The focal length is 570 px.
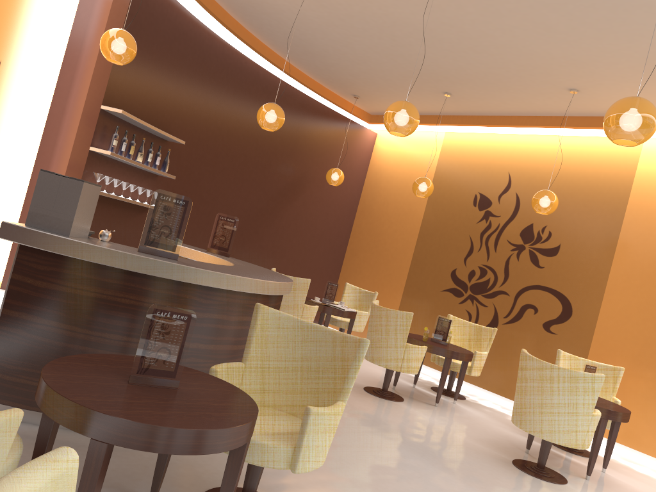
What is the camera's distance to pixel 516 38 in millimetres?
5763

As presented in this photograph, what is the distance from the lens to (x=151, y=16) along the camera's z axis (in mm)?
6295

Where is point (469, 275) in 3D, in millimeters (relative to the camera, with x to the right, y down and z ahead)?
(2154, 444, 8663)

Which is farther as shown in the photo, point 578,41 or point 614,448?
point 614,448

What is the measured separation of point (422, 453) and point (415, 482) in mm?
721

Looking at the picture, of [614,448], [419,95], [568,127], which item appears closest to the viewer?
[614,448]

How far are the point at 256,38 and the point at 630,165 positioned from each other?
17.1 ft

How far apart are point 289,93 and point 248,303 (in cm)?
569

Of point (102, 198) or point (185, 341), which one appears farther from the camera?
point (102, 198)

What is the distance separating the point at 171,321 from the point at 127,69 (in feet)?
15.2

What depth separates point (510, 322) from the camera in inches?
317

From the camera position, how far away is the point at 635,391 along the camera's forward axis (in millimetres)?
6784

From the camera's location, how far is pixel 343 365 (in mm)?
3073

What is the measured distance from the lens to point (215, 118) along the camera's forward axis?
7.79 metres

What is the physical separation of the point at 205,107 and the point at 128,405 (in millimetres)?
6107

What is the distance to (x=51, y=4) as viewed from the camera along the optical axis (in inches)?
231

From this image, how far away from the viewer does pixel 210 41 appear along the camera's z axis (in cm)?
737

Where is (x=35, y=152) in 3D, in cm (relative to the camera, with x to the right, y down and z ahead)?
(-322, -103, 625)

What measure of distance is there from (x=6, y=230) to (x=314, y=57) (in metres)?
5.63

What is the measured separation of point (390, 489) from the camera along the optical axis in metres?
3.75

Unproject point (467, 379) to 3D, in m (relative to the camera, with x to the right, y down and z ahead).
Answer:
(2.05, 1.96, 8.33)

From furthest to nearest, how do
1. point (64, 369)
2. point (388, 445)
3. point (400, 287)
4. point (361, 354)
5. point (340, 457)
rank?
1. point (400, 287)
2. point (388, 445)
3. point (340, 457)
4. point (361, 354)
5. point (64, 369)

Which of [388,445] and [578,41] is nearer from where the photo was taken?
[388,445]
